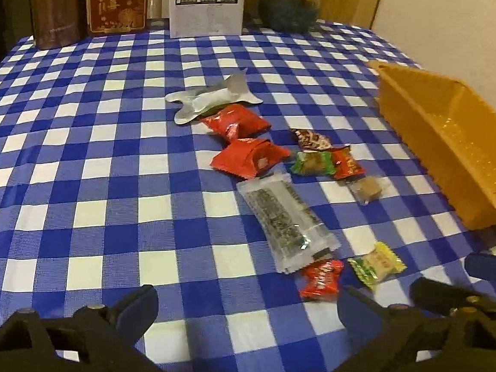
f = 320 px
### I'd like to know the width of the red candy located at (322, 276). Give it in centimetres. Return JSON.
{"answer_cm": 2.4}

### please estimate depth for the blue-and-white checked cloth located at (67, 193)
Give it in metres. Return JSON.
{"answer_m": 0.249}

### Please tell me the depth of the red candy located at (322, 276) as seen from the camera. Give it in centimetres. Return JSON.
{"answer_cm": 21.3}

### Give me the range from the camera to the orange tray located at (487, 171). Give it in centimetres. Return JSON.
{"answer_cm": 35.7}

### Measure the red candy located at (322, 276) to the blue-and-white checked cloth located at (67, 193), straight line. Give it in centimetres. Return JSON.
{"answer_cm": 22.1}

